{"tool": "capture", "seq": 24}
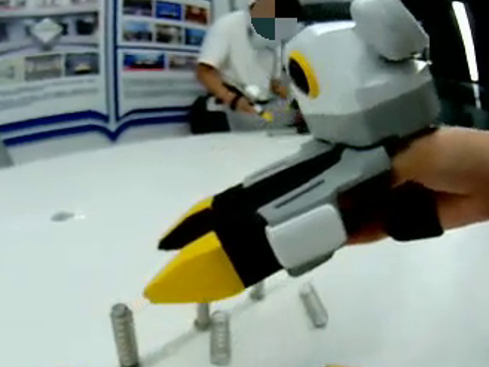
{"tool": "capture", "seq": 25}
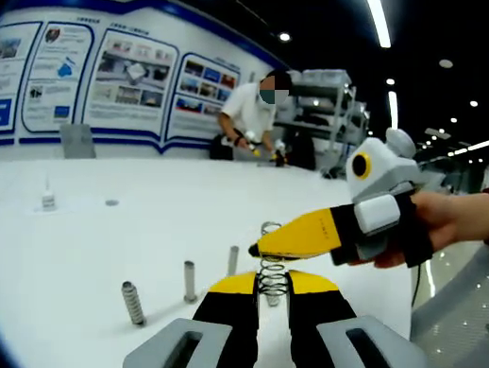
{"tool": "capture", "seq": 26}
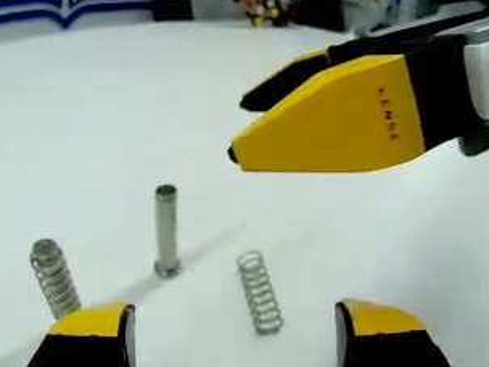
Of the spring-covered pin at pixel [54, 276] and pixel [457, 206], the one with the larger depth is pixel [457, 206].
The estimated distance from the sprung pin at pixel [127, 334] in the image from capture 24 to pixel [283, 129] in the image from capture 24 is 59.8 inches.
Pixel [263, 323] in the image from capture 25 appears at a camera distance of 7.5 inches.
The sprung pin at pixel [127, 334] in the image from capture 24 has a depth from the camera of 7.1 inches.
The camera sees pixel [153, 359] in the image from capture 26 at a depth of 5.8 inches.
